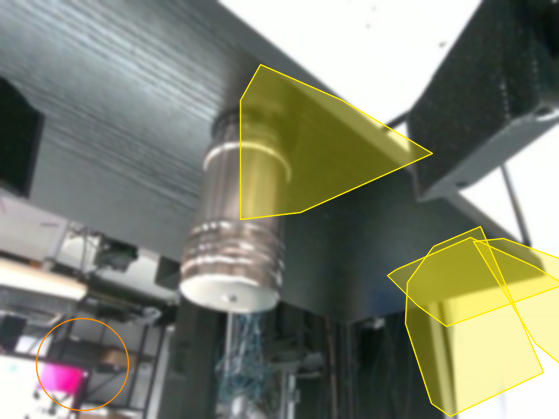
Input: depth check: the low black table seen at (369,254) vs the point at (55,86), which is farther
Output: The low black table seen at (369,254).
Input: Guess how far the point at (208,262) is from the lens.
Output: 14.0 cm.
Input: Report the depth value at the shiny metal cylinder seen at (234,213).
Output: 14.9 cm.
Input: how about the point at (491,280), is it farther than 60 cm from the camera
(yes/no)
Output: No.
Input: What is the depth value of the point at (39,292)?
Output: 114.7 cm.
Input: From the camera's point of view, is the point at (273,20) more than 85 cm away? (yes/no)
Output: No.
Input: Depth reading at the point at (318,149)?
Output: 19.1 cm.
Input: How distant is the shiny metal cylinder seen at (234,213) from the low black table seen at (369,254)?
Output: 16.0 cm.
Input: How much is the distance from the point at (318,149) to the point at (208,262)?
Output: 8.5 cm.
